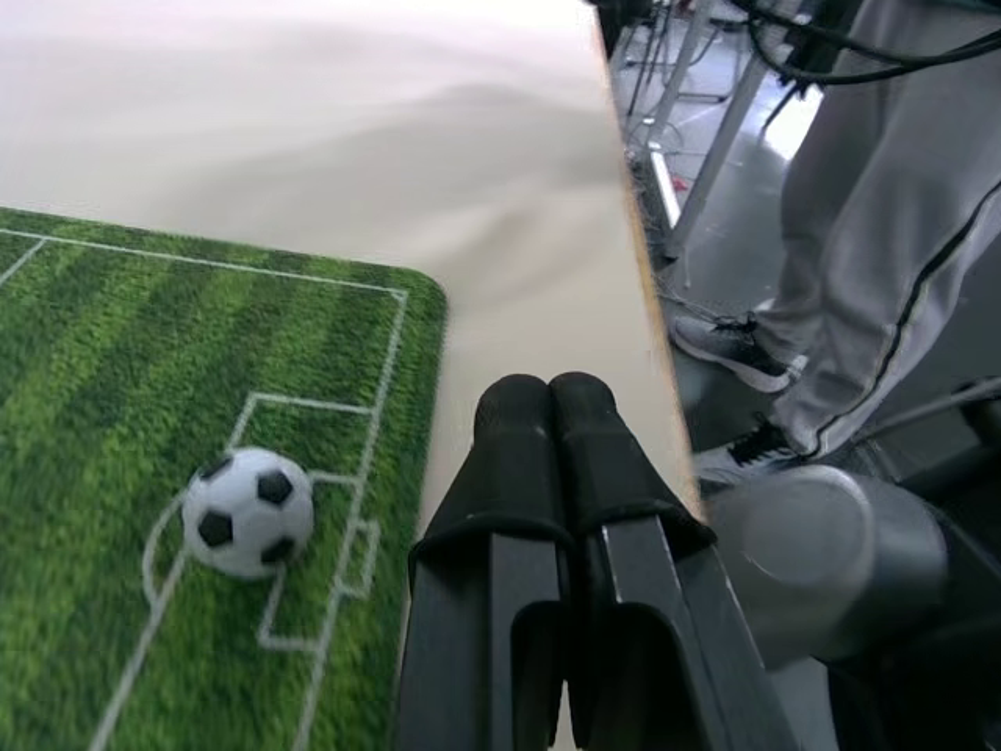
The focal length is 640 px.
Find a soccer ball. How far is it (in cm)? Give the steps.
Position in the image: (247, 504)
Edge pixels: (247, 448), (247, 578)
Apparent span = 578 - 448 = 130 px
True span ~ 2.4 cm
Depth = focal length * true span / apparent span = 640 * 2.4 / 130 = 11.8 cm
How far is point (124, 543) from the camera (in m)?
0.125
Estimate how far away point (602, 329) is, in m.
0.200
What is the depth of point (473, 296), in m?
0.202
